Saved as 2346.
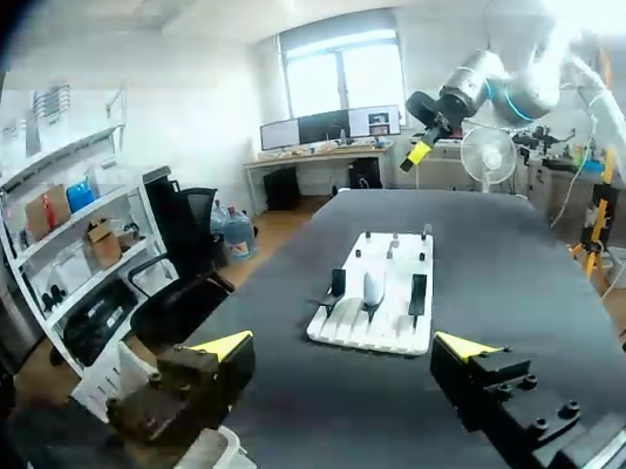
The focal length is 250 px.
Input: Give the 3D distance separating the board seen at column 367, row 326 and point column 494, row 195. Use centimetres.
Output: 68.5
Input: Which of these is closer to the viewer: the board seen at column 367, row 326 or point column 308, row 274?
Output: board seen at column 367, row 326
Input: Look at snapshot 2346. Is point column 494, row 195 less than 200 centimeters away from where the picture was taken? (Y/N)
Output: Y.
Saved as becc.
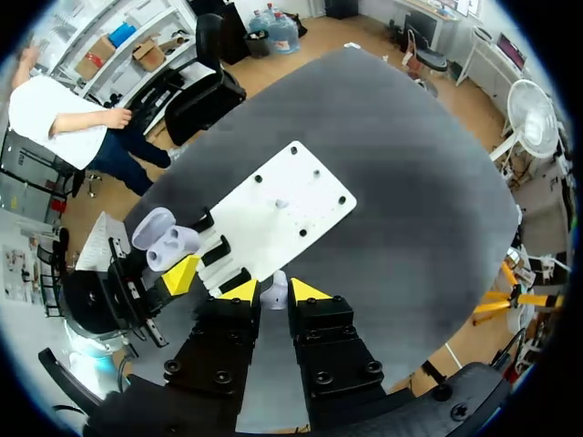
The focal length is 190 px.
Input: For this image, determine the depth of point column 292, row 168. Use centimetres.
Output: 32.7
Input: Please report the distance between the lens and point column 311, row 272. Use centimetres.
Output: 28.9
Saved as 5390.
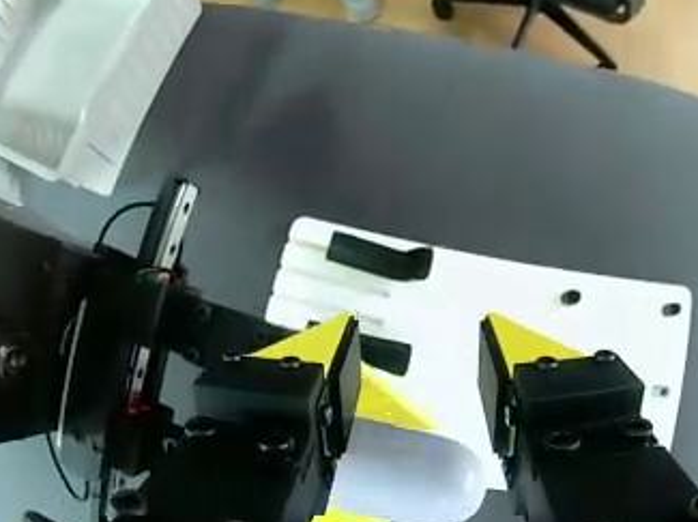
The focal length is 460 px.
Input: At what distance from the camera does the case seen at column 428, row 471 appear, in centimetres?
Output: 11.3
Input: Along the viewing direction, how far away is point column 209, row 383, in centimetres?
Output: 8.5
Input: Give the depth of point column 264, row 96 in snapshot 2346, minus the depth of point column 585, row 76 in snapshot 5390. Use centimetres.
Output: 282.3
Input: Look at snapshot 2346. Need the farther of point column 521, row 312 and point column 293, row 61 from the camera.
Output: point column 293, row 61
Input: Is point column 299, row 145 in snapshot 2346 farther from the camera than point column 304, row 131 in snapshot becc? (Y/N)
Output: Y.
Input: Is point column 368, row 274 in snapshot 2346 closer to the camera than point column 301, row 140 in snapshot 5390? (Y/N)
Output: Y.
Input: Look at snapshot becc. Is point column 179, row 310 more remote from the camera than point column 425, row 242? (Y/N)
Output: Y.
